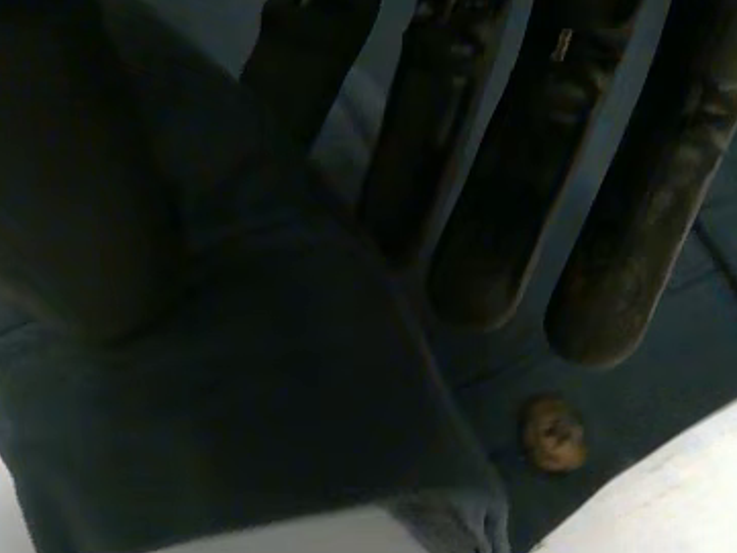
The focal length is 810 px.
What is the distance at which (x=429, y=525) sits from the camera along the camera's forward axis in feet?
0.571

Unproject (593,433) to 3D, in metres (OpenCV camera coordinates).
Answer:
(0.059, 0.041, 0.210)

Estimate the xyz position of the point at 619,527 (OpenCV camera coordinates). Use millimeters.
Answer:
(64, 64, 201)

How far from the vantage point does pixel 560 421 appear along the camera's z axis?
206mm

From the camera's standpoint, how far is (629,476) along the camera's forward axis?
0.210 meters

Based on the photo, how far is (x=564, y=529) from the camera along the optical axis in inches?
7.60

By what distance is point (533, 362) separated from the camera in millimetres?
215

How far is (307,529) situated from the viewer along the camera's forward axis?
16.6 centimetres

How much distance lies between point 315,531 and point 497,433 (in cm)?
5.6

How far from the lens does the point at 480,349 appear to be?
0.214 meters

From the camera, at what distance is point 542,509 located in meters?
0.194

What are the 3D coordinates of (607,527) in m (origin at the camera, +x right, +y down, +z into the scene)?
(0.060, 0.063, 0.199)

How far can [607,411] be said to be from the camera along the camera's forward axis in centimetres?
21.6
